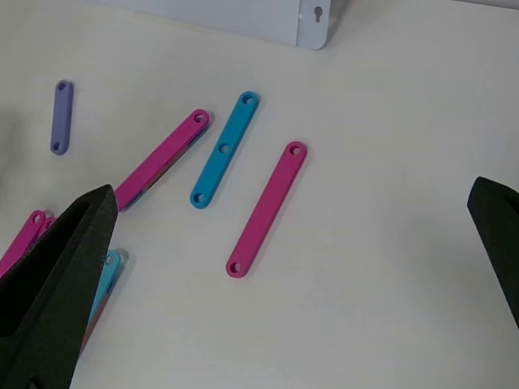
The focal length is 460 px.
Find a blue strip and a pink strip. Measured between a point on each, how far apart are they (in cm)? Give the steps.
Blue strip: pixel (246, 105), depth ≈ 42.6 cm
Pink strip: pixel (293, 157), depth ≈ 39.9 cm
Offset in the image plane ≈ 6.6 cm
Depth offset = 42.6 − 39.9 = 2.7 cm
Total distance = √(offset in the image plane² + depth offset²) = √(6.6² + 2.7²) = 7.1 cm
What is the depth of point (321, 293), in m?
0.37
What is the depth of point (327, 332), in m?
0.36
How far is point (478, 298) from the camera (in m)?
0.33
